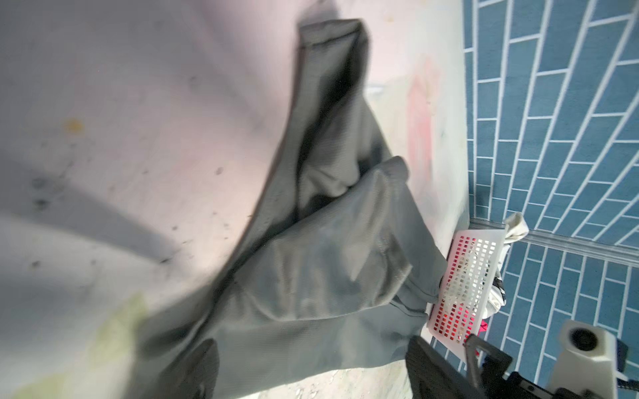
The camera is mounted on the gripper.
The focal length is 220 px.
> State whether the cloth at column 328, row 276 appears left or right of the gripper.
right
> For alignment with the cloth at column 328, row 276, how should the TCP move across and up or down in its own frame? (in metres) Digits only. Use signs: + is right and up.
[0.015, -0.029]
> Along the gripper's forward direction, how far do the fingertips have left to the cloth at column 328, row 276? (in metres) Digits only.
0.075
